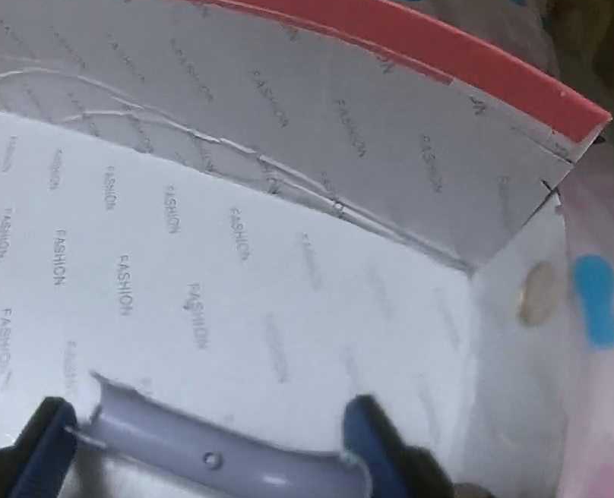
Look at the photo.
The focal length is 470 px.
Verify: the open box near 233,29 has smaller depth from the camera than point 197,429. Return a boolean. False
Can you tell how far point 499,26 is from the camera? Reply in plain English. Somewhere near 43.6 cm.
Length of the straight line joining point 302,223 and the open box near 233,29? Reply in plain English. They're about 7.5 cm apart.
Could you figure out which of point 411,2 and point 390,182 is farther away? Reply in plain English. Point 411,2 is farther.
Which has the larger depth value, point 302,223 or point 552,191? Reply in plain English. Probably point 302,223.
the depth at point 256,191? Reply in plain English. Maybe 18.1 cm.
